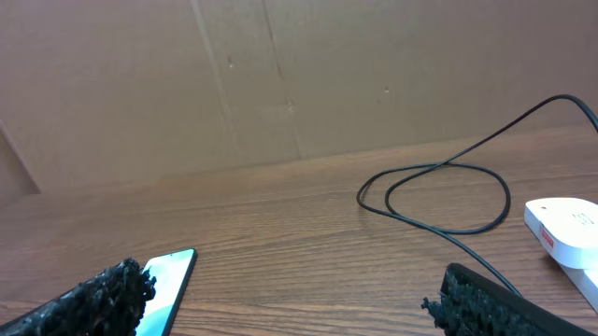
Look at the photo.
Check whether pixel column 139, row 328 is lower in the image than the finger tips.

yes

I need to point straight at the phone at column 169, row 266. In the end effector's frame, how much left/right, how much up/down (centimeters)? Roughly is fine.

17 centimeters to the left; 22 centimeters down

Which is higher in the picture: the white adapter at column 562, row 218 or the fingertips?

the white adapter at column 562, row 218

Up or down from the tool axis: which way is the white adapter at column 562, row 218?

down

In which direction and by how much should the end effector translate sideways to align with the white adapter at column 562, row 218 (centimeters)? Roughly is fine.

25 centimeters to the right

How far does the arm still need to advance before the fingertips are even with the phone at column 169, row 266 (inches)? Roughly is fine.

10 inches

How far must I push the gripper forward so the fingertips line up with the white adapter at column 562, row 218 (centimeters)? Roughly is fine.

17 centimeters

